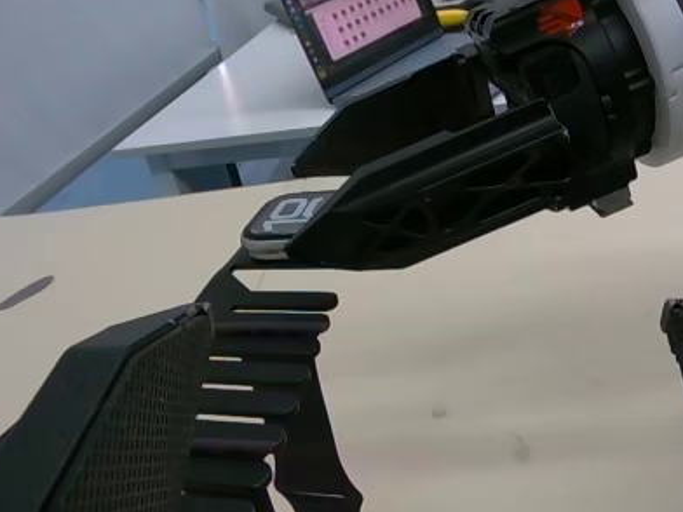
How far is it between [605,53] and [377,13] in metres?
0.910

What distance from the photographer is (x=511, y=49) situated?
0.180 m

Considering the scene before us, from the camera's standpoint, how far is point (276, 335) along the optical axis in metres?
0.162

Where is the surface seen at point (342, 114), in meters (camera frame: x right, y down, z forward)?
(0.000, -0.046, 0.227)

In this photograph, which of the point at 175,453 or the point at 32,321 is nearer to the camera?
the point at 175,453

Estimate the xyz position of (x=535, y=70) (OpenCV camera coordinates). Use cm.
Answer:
(5.1, -4.8, 17.7)

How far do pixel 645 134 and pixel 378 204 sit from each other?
0.256 ft

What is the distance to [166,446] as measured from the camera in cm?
8.5

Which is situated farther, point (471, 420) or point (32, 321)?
point (32, 321)

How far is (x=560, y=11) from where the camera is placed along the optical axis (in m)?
0.176

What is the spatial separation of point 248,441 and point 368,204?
6.0 cm

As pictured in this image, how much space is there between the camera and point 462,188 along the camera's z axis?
15.9 cm

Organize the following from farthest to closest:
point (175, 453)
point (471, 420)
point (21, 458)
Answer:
point (471, 420)
point (175, 453)
point (21, 458)

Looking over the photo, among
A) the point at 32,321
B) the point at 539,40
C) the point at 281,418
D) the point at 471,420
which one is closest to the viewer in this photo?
the point at 281,418

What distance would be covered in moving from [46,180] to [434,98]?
3.386ft

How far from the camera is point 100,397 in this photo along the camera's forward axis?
7.0 cm

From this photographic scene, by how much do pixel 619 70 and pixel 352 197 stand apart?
0.077 m

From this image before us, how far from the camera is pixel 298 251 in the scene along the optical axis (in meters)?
0.167

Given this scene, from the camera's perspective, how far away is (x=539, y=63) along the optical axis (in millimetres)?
176

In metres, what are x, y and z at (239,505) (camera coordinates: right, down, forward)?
(-0.018, 0.045, 0.125)

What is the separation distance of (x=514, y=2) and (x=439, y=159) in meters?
0.058

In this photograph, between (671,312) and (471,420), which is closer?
(671,312)

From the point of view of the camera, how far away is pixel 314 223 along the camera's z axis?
0.539 ft
